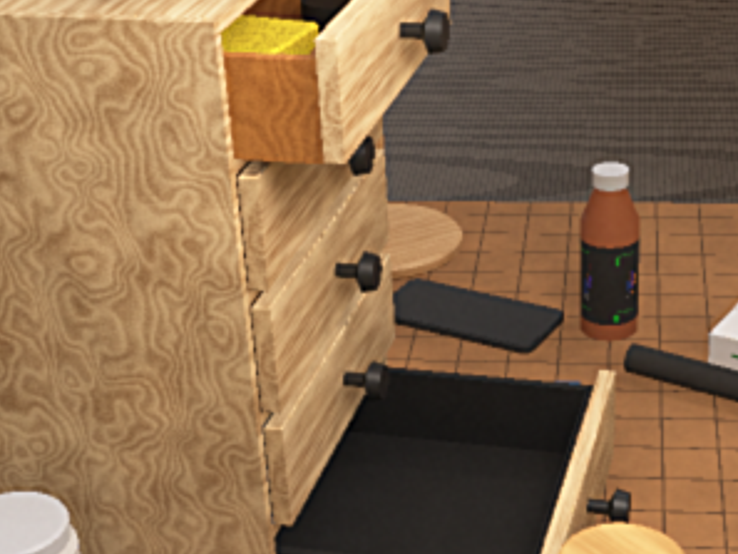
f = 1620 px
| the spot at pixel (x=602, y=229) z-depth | 135.5 centimetres. |
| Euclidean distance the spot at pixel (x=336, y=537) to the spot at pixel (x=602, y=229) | 37.6 centimetres. |
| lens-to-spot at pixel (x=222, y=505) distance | 101.6 centimetres. |
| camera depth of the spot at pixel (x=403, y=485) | 120.1 centimetres. |
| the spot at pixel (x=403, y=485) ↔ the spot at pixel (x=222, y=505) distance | 22.0 centimetres. |
